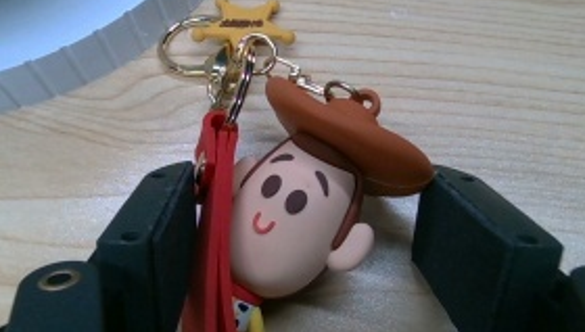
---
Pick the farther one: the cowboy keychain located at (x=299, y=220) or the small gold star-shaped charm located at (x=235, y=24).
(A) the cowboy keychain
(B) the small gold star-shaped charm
B
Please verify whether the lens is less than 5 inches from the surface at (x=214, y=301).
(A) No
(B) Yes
B
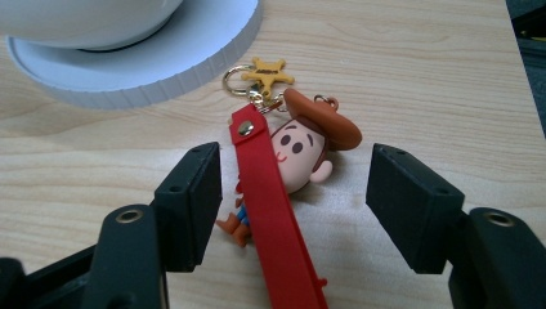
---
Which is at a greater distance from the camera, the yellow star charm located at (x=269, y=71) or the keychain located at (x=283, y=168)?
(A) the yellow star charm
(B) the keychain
A
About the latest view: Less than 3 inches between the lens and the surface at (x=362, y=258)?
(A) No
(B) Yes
A
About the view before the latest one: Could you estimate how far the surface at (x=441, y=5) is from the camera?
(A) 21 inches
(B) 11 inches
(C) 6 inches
C
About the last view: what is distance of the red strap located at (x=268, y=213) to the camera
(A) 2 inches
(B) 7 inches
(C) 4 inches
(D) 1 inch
C
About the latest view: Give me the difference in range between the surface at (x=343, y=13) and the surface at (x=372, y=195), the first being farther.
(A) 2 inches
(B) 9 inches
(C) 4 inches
C
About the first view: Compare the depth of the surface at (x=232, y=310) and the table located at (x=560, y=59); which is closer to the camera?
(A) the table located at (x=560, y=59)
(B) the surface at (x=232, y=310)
B
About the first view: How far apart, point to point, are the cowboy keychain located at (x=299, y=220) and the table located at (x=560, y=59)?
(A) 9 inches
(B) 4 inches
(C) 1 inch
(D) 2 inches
B
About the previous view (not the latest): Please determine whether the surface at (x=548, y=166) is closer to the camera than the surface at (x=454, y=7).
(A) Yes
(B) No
A
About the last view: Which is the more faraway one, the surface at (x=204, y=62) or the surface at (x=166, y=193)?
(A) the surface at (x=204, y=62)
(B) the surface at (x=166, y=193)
A
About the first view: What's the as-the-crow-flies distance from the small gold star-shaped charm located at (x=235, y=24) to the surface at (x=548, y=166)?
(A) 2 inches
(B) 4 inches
B
